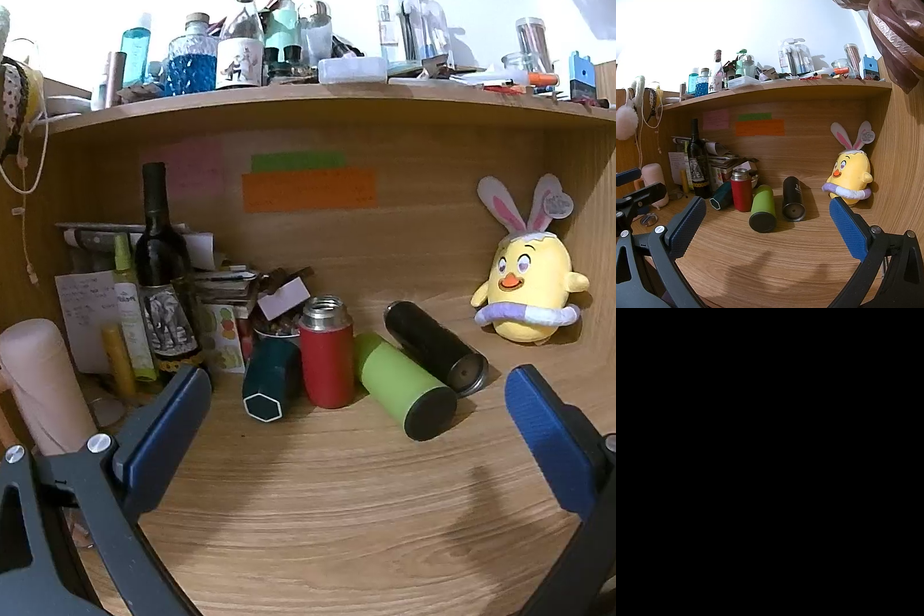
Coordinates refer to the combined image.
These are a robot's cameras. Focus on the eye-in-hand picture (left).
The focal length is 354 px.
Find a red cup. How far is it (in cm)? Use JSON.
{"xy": [326, 356], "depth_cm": 37.6}
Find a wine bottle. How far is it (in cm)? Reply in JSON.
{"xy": [164, 275], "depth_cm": 35.0}
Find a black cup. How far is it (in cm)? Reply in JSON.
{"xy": [435, 351], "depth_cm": 43.0}
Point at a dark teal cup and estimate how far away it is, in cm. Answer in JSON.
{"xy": [270, 382], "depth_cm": 36.5}
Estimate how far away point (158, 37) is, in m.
0.439
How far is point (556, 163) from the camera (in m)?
0.533
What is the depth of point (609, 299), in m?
0.431
